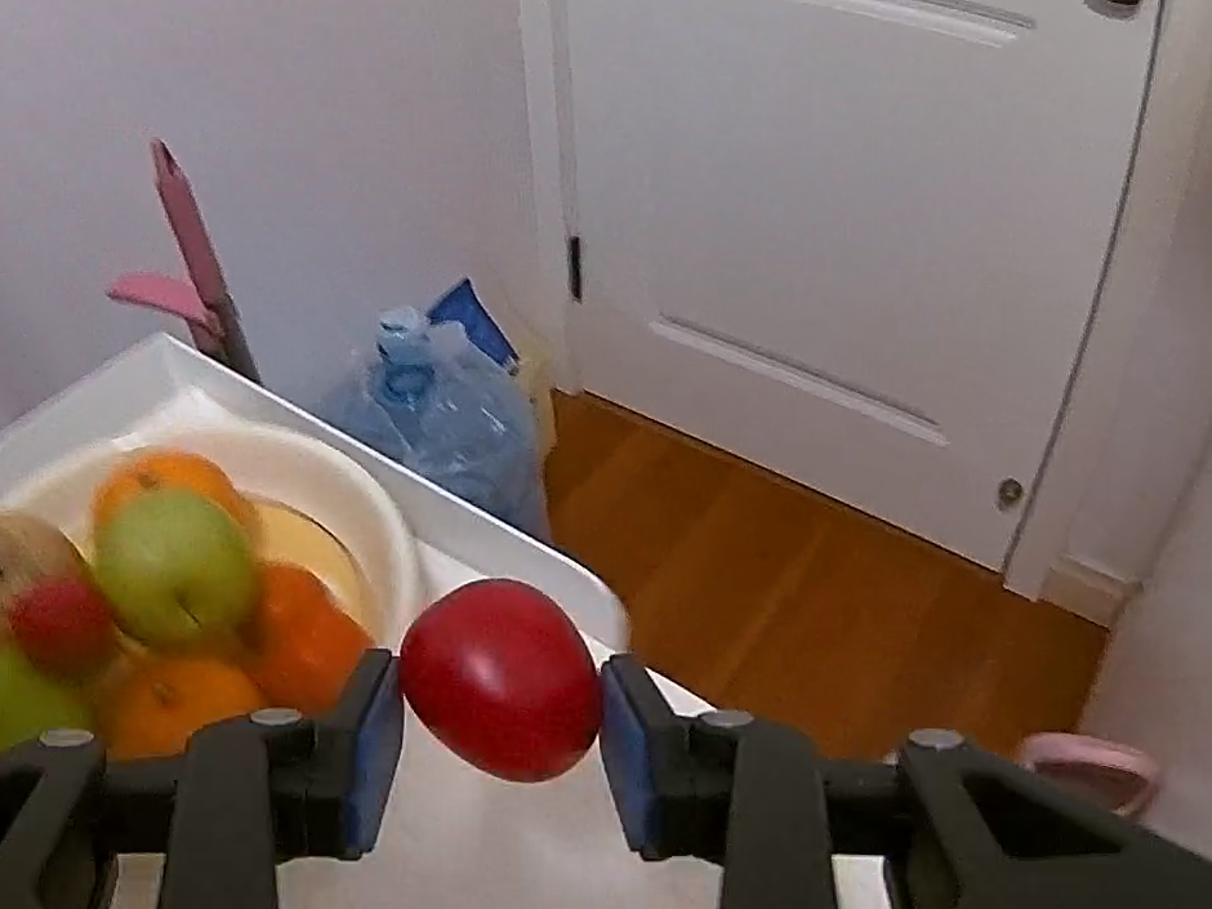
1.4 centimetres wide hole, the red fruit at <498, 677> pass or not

No.

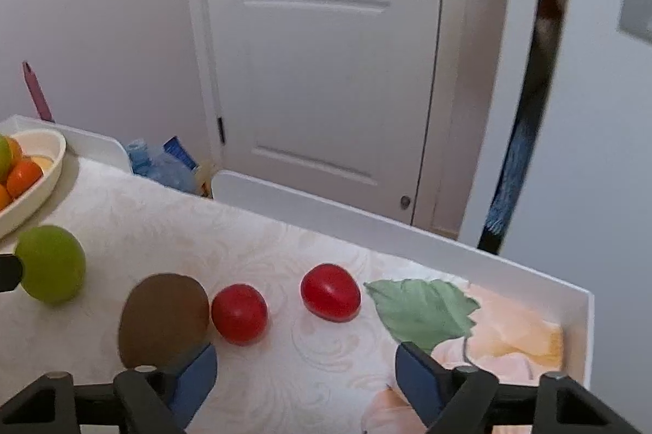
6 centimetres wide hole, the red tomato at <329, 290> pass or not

Yes.

